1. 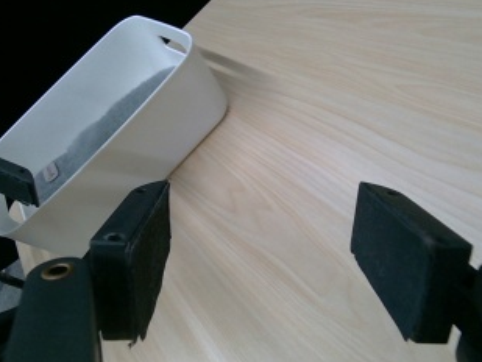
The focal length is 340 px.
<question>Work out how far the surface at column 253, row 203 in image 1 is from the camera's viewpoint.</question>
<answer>about 31.9 cm</answer>
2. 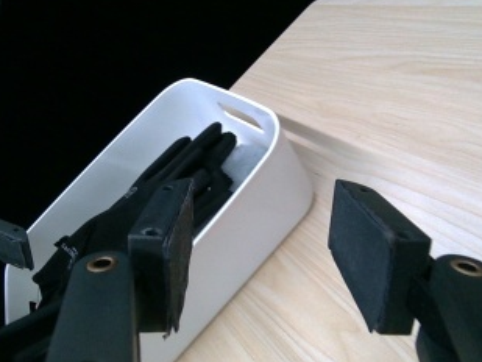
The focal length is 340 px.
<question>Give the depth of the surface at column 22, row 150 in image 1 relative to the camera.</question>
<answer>about 44.5 cm</answer>
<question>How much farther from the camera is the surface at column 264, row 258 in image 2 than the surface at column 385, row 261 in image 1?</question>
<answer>20.5 cm</answer>
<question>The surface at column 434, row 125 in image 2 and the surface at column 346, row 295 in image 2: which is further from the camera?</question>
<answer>the surface at column 434, row 125 in image 2</answer>
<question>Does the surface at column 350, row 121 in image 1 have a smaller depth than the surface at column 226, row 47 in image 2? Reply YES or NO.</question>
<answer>YES</answer>
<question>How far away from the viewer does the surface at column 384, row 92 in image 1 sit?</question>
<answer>about 31.8 cm</answer>
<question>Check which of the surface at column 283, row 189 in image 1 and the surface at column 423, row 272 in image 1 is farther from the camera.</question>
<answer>the surface at column 283, row 189 in image 1</answer>
